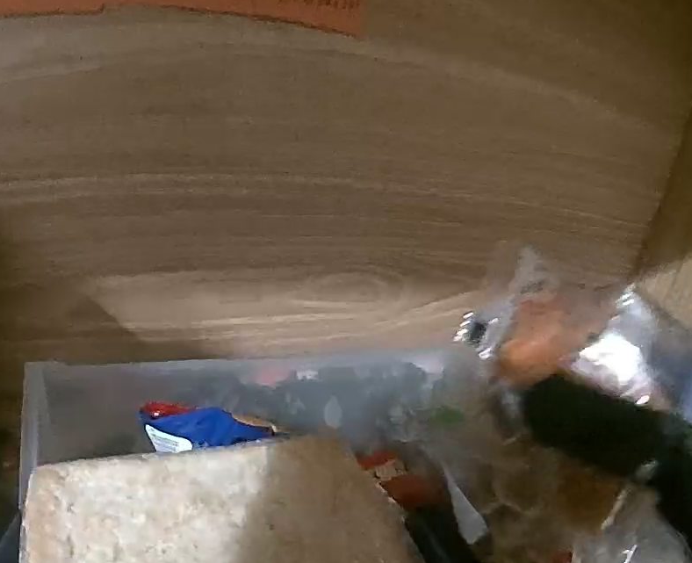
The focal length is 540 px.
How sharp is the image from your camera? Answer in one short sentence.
The image is rather blurry, especially towards the lower right.
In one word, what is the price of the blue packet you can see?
Unknown
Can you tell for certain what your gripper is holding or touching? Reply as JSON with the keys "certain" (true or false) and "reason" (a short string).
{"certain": false, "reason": "The view is too blurry and cluttered to make out a clear grip on anything."}
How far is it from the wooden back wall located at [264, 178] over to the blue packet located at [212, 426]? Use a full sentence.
The 3D distance between the wooden back wall located at [264, 178] and the blue packet located at [212, 426] comes to 13.6 cm.
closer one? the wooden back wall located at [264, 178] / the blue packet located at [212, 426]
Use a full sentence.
Between the blue packet located at [212, 426] and the wooden back wall located at [264, 178], the nearer to the camera turns out to be the blue packet.
